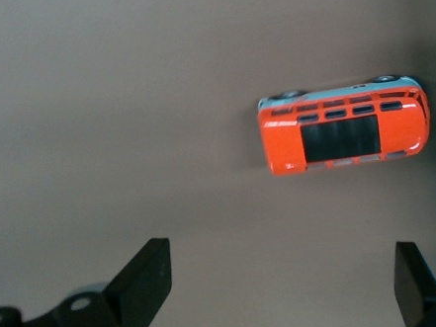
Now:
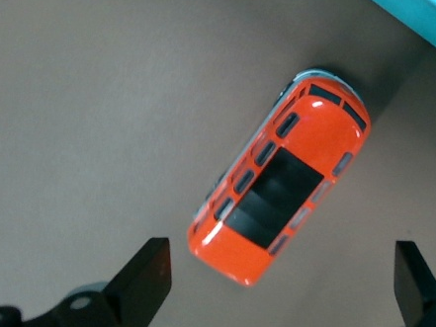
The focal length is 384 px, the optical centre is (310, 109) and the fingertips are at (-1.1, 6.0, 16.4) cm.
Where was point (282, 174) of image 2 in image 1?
[362, 130]
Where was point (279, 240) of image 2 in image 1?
[319, 164]
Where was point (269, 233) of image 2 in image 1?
[319, 155]
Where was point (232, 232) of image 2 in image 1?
[299, 135]
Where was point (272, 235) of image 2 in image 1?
[319, 158]
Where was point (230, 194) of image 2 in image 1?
[320, 114]
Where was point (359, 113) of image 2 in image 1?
[427, 133]
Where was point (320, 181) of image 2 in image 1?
[376, 153]
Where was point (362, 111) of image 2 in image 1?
[427, 133]
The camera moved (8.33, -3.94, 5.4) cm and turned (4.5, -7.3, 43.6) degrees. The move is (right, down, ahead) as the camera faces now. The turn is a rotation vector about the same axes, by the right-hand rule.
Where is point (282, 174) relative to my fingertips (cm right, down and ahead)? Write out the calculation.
Same point in image 1: (362, 130)
Lens distortion: small
Corrected for the turn = (362, 130) rotated by (-4.5, 7.3, -43.6) degrees = (420, 97)
Shift in x = 420 − 282 = 138 px
Pixels from centre = 420 − 310 = 110 px
Depth = (focal length × move right − pixels from centre × move ahead) ÷ shift = (384 × 8.33 − 110 × 5.4) ÷ 138 = (3198.72 − 594) ÷ 138 = 2604.72 ÷ 138 = 18.9 cm
Right of the camera = (x − centre x) × depth ÷ focal length = (282 − 310) × 18.9 ÷ 384 = -1.4 cm
Down from the camera = (y − centre y) × depth ÷ focal length = (174 − 109) × 18.9 ÷ 384 = 3.2 cm
From the fingertips = (right, down, depth) − fingertips = (-1.4, 3.2, 18.9) − (-1.1, 6.0, 16.4) = (-0.3, -2.8, 2.5) cm
Between the fingers? no
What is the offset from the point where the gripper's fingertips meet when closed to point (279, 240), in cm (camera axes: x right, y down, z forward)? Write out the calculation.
Same point in image 1: (319, 164)
Lens distortion: small
Corrected for the turn = (319, 164) rotated by (-4.5, 7.3, -43.6) degrees = (412, 153)
Shift in x = 412 − 279 = 133 px
Pixels from centre = 412 − 310 = 102 px
Depth = (focal length × move right − pixels from centre × move ahead) ÷ shift = (384 × 8.33 − 102 × 5.4) ÷ 133 = (3198.72 − 550.8) ÷ 133 = 2647.92 ÷ 133 = 19.9 cm
Right of the camera = (x − centre x) × depth ÷ focal length = (279 − 310) × 19.9 ÷ 384 = -1.6 cm
Down from the camera = (y − centre y) × depth ÷ focal length = (240 − 109) × 19.9 ÷ 384 = 6.8 cm
From the fingertips = (right, down, depth) − fingertips = (-1.6, 6.8, 19.9) − (-1.1, 6.0, 16.4) = (-0.5, 0.8, 3.5) cm
Between the fingers? no
